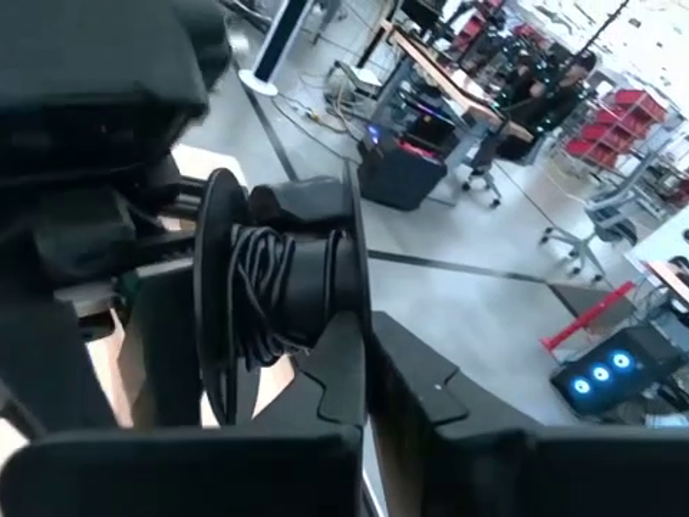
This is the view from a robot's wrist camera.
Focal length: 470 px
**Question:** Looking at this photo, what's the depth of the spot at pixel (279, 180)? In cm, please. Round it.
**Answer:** 256 centimetres

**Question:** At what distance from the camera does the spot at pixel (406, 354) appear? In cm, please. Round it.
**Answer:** 8 centimetres

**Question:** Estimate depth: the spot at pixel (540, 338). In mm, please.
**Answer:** 2987 millimetres

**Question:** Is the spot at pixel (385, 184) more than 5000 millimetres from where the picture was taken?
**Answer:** No

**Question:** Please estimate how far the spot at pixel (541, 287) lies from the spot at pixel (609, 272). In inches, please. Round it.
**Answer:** 48 inches

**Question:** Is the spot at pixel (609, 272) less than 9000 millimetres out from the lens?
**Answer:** Yes

